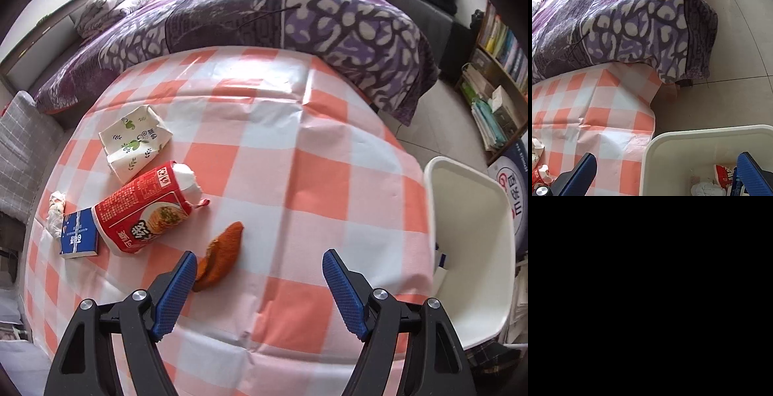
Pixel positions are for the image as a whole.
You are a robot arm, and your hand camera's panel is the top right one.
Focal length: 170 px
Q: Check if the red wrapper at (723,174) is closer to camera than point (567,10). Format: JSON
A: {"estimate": true}
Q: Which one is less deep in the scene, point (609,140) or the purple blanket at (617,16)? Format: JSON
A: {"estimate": "point (609,140)"}
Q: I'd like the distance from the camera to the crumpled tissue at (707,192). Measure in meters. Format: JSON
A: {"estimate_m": 0.369}
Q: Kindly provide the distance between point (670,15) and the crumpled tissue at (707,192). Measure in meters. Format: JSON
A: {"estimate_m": 0.427}
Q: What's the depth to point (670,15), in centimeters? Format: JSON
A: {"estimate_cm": 34.9}
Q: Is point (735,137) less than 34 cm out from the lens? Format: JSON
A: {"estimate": true}
